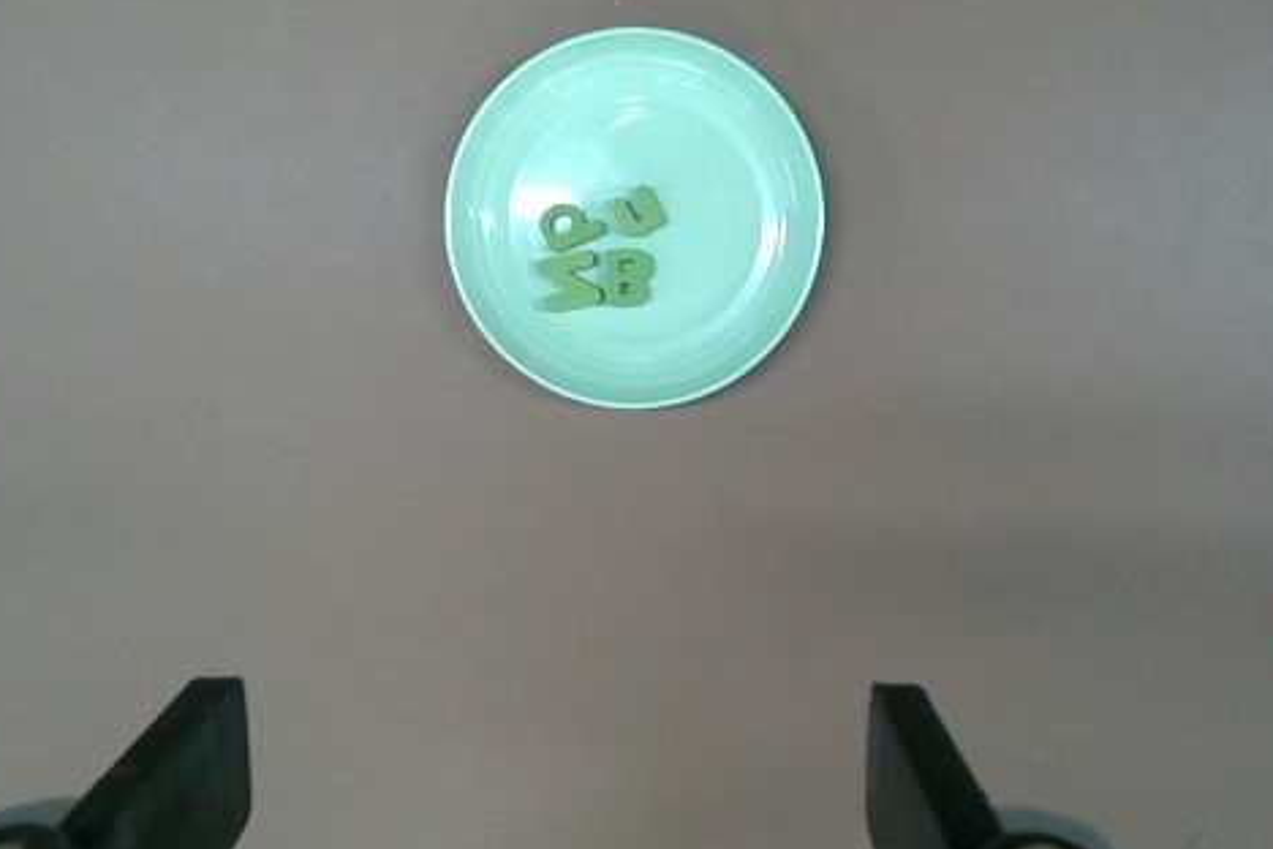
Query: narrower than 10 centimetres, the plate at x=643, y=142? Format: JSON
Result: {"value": false}
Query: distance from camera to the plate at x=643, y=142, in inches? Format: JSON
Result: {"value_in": 22.5}
